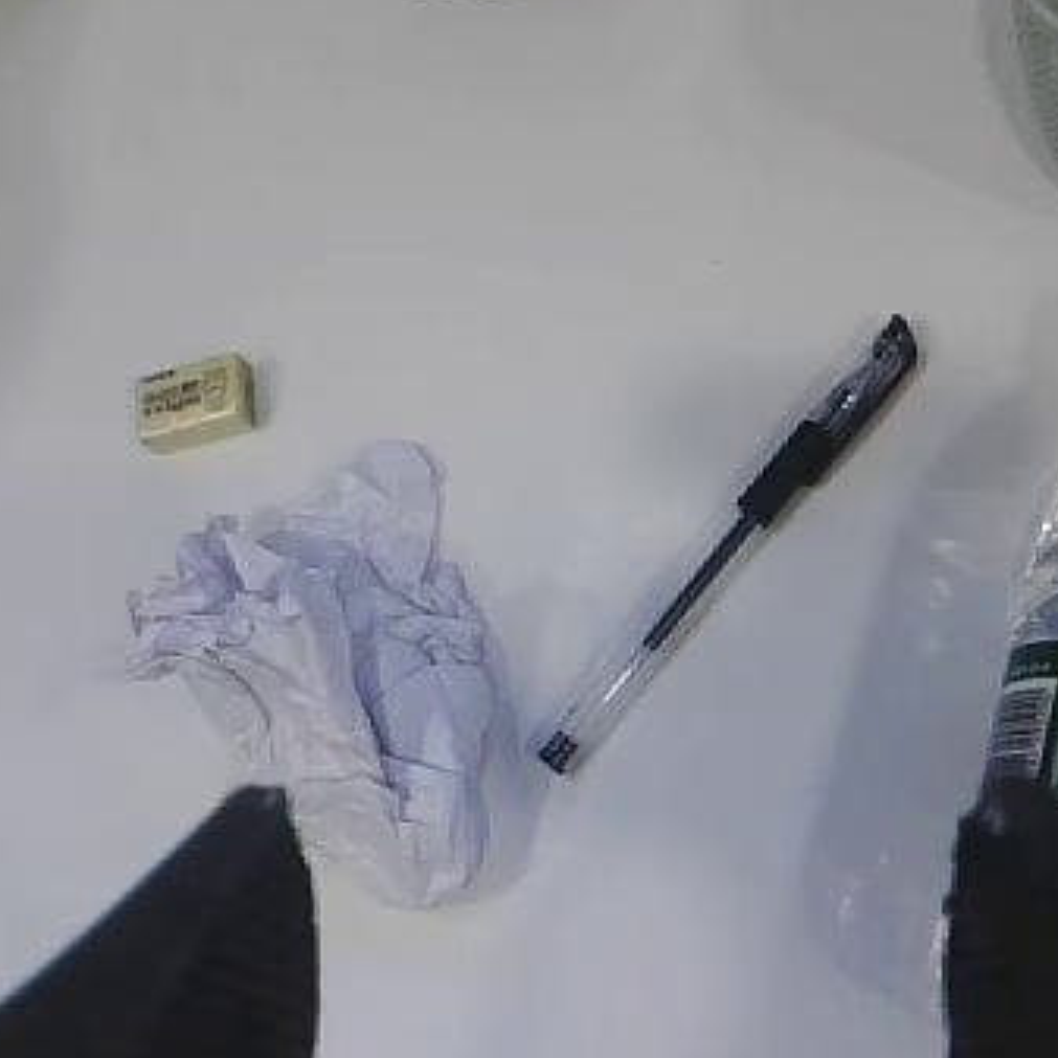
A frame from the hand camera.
Query: Could the robot's hand more easily wrap fully around the crumpled waste paper at (350,660) than around the yellow eraser?
Result: no
Query: If the crumpled waste paper at (350,660) were tagged 'large' and the yellow eraser tagged 'small', would the tags be wrong?
Result: no
Query: Does the yellow eraser fall inside the left half of the frame?
Result: yes
Query: If you were moving the crumpled waste paper at (350,660) instead, would you move it left or right, as the camera sees it, to put it dead centre?
Result: right
